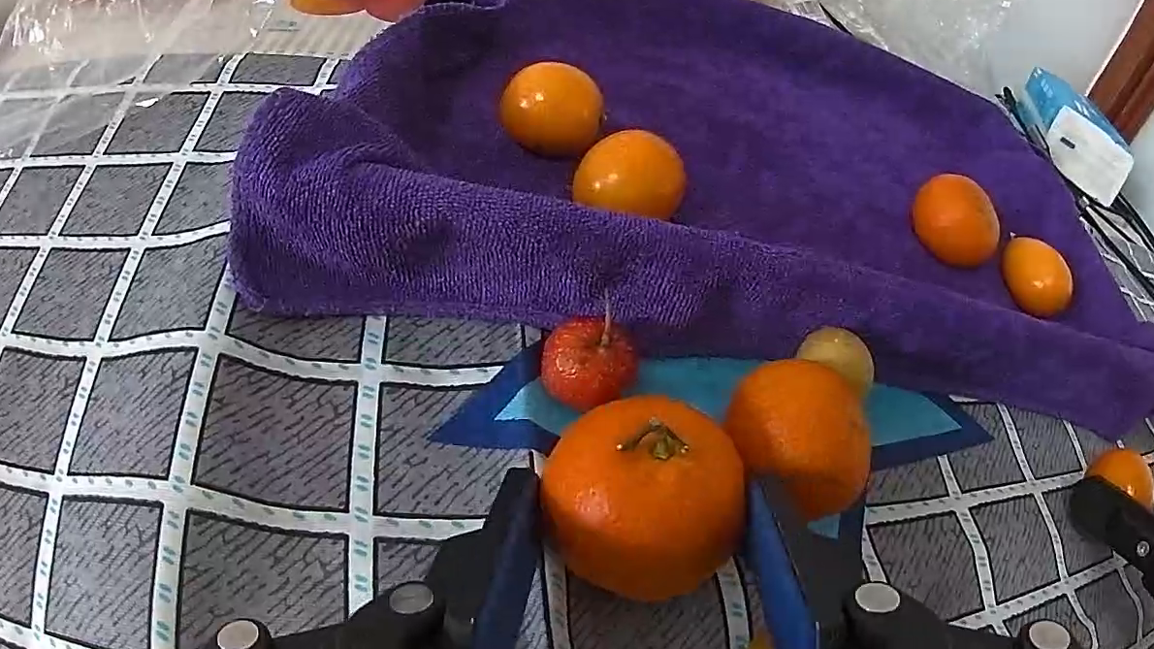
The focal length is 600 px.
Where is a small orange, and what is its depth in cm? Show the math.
Location: (632, 174)
Endpoints: (581, 161), (686, 182)
Size in pixels = √((686 − 581)² + (182 − 161)²) = 107 px
Real size ≈ 3.1 cm
Distance = focal length × real size / size in pixels = 600 × 3.1 / 107 = 17.4 cm
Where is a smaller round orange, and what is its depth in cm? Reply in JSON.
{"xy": [1037, 275], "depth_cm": 22.0}
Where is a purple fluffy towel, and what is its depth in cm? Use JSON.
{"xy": [385, 195], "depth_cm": 12.2}
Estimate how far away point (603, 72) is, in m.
0.244
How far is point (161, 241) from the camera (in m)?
0.132
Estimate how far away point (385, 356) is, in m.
0.138
